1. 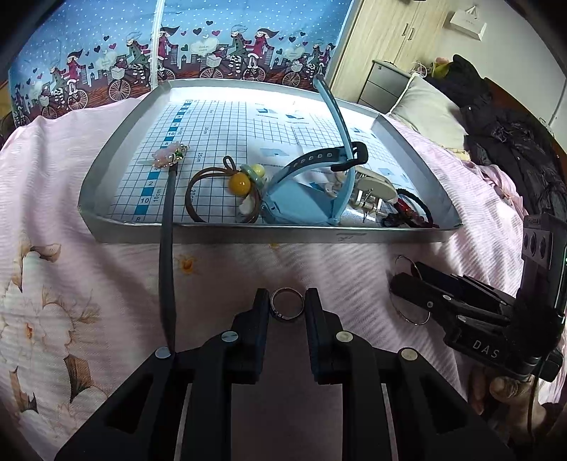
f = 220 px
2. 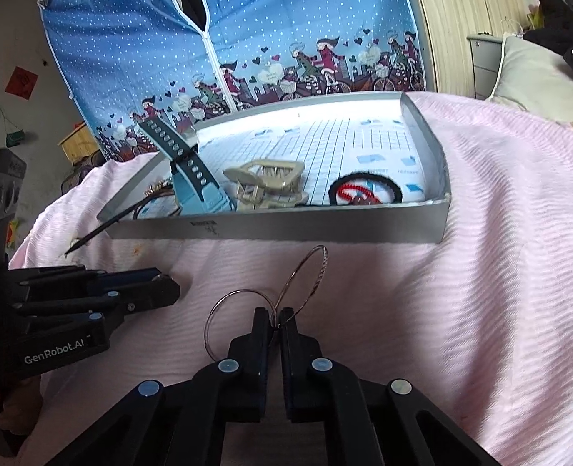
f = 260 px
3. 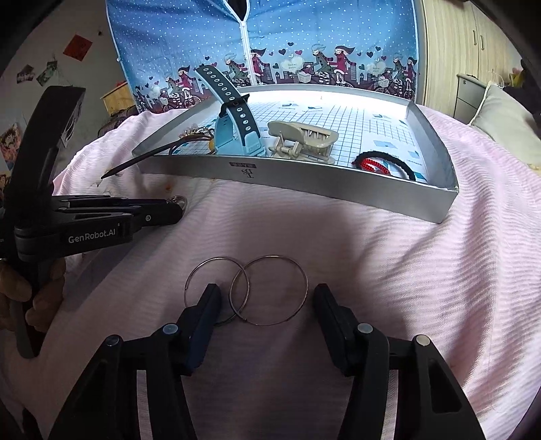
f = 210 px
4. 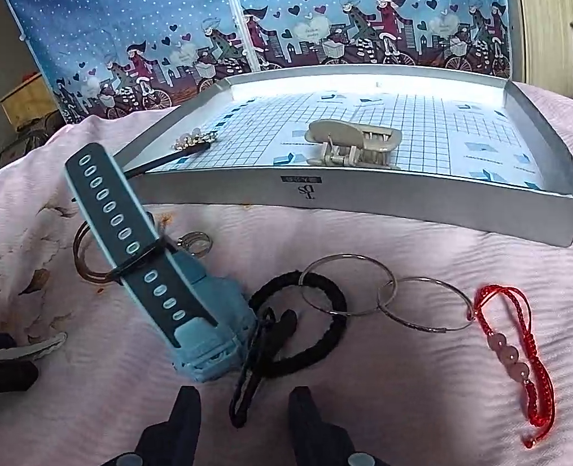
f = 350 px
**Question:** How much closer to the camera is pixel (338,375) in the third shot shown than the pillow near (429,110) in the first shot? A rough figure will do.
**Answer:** 487 millimeters.

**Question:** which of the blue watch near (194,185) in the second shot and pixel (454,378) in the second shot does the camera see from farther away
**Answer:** The blue watch near (194,185) in the second shot.

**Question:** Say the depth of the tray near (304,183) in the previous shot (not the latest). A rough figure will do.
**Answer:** 149 millimeters.

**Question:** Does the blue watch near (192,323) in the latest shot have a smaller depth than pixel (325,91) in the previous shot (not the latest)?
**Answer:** Yes.

